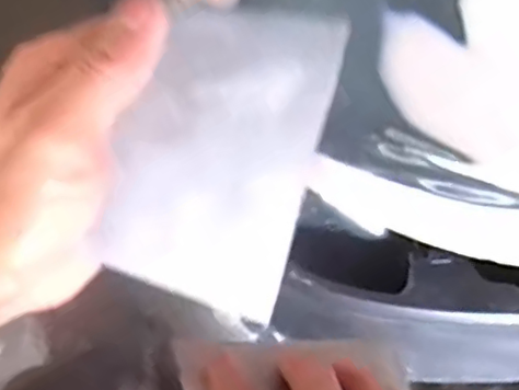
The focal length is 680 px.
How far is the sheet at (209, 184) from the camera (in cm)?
27.1
